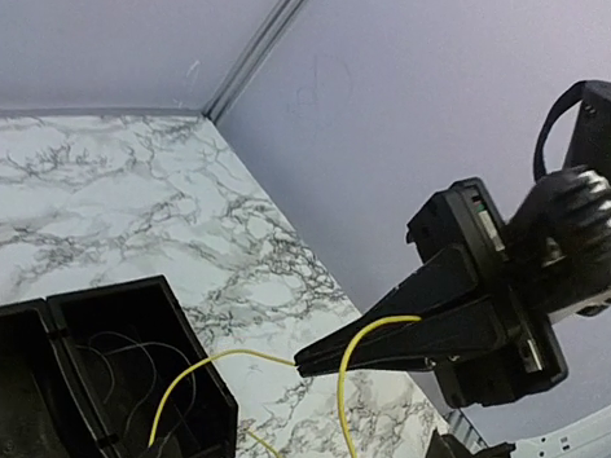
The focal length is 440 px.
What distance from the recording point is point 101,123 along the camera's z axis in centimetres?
60.1

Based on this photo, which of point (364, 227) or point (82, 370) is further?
point (364, 227)

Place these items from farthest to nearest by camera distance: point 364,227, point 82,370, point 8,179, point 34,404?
point 364,227
point 8,179
point 34,404
point 82,370

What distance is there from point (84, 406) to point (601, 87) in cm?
37.8

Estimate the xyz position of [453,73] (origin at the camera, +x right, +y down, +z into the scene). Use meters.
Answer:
(0.224, -0.235, 0.606)

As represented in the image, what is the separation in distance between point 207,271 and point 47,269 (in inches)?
8.15

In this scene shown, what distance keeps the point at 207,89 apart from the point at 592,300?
78.2 cm

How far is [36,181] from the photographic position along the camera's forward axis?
0.457 meters

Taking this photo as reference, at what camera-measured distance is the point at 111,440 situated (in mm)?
262

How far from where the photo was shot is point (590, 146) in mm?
181

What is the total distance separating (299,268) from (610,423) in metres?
0.483

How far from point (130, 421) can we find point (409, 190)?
1.697ft

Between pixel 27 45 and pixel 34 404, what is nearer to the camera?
pixel 34 404

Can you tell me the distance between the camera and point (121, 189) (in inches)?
21.35

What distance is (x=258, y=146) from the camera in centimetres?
82.0

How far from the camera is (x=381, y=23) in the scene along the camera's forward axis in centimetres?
65.2

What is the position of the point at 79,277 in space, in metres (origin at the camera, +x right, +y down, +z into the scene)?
(-0.239, 0.051, 0.419)

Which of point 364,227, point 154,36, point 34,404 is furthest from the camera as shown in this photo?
point 364,227

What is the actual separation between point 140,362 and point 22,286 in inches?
5.57

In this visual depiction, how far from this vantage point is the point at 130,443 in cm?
33.4

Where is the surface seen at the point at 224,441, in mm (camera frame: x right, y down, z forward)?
(-71, 187, 350)

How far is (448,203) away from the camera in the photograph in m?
0.177

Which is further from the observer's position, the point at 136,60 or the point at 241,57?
the point at 241,57
